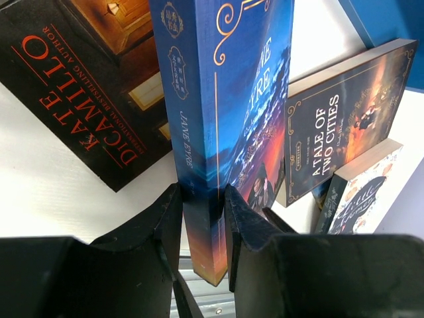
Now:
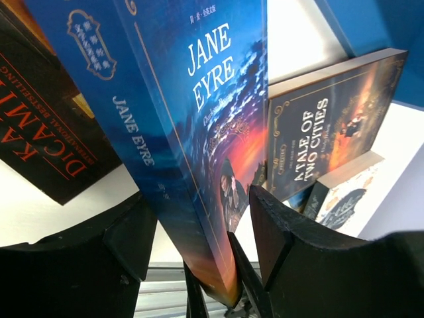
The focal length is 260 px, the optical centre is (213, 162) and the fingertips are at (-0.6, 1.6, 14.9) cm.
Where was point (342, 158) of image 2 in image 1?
[358, 149]
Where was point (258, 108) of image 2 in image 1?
[281, 111]
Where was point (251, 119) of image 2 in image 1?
[277, 122]
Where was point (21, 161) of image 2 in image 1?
[85, 151]
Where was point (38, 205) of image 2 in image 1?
[94, 192]
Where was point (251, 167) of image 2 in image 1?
[276, 167]
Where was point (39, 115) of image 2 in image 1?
[101, 108]
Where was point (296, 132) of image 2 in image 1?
[310, 129]
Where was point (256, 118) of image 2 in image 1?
[280, 120]
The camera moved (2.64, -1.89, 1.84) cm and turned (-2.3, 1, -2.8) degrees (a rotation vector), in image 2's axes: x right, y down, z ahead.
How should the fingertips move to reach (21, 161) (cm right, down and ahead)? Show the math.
Same point in image 1: (85, 151)
Lens distortion: small
Without the rotation = (85, 151) rotated by (2.3, -1, 2.8) degrees = (80, 134)
Parallax in x = 80 - 21 = 59 px
Pixels from centre = 80 - 213 = -133 px
Depth = (focal length * move right - pixels from centre * move ahead) / parallax = (260 * 2.64 - (-133) * 1.84) / 59 = (686.4 - (-244.72)) / 59 = 931.12 / 59 = 15.8 cm
Right of the camera: about -11.9 cm
Down from the camera: about 0.0 cm
From the fingertips = (right, down, depth) - fingertips = (-11.9, 0.0, 15.8) - (-0.6, 1.6, 14.9) = (-11.3, -1.6, 0.9) cm
Between the fingers? no
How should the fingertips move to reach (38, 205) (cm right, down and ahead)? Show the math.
Same point in image 1: (94, 192)
Lens distortion: small
Without the rotation = (94, 192) rotated by (2.3, -1, 2.8) degrees = (88, 176)
Parallax in x = 88 - 38 = 50 px
Pixels from centre = 88 - 213 = -125 px
Depth = (focal length * move right - pixels from centre * move ahead) / parallax = (260 * 2.64 - (-125) * 1.84) / 50 = (686.4 - (-230)) / 50 = 916.4 / 50 = 18.3 cm
Right of the camera: about -12.5 cm
Down from the camera: about 3.1 cm
From the fingertips = (right, down, depth) - fingertips = (-12.5, 3.1, 18.3) - (-0.6, 1.6, 14.9) = (-11.9, 1.5, 3.4) cm
Between the fingers? no
